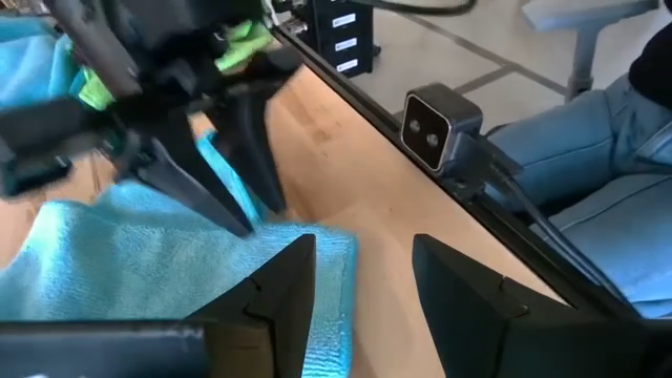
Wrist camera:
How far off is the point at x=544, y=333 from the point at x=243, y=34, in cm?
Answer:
~18.2cm
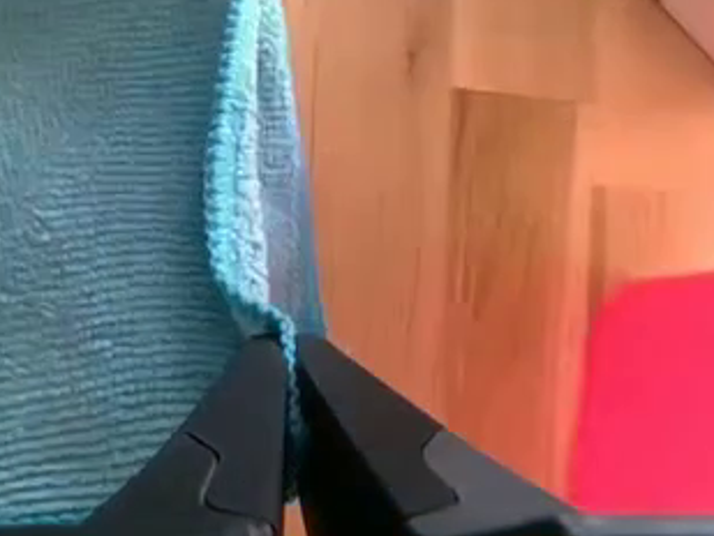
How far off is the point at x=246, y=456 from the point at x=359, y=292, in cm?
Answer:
~11.4cm
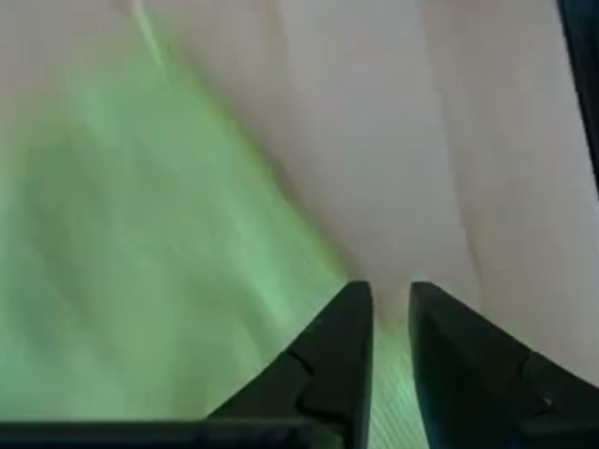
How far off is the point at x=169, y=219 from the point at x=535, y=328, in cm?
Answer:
~11.4cm
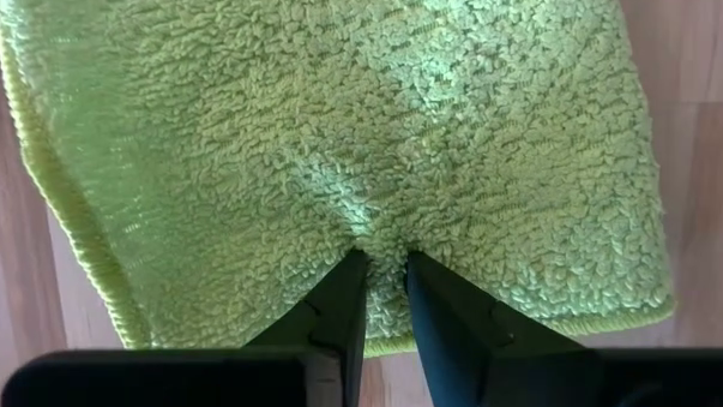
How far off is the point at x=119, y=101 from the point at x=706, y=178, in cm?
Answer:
~13.8cm
